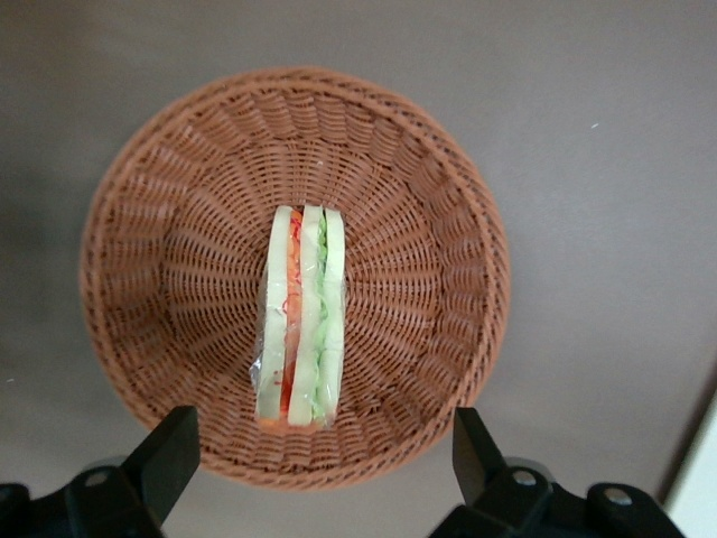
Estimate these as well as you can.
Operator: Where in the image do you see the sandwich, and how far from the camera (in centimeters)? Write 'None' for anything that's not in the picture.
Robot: (299, 319), 25.6 cm
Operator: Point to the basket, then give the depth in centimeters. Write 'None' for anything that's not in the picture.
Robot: (147, 270), 32.5 cm
